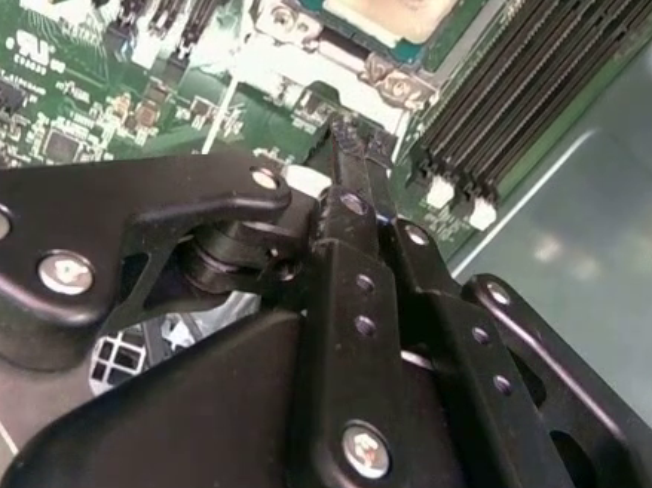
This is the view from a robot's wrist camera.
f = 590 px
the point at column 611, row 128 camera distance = 206 mm
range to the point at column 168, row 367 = 70 mm
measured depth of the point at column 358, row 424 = 67 mm
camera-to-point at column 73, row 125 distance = 214 mm
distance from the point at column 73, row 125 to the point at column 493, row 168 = 159 mm
